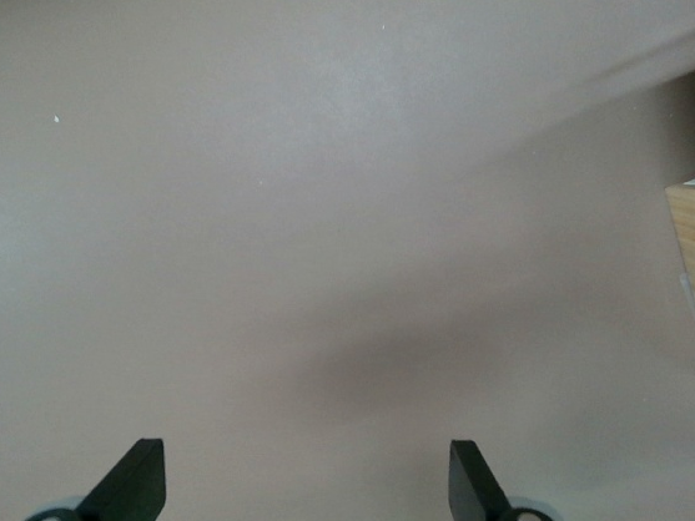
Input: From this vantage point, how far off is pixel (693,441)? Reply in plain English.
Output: Its depth is about 59.3 cm.
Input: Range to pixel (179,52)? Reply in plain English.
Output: Estimated at 54.4 cm.
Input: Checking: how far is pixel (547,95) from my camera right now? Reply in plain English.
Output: About 52.8 cm from the camera.
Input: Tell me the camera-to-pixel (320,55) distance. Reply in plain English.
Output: That's 53.5 cm.
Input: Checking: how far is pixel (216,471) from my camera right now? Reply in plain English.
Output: Roughly 64.8 cm from the viewpoint.
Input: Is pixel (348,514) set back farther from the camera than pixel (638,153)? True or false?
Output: true
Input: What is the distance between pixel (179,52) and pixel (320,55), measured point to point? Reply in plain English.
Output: It comes to 16.1 cm.
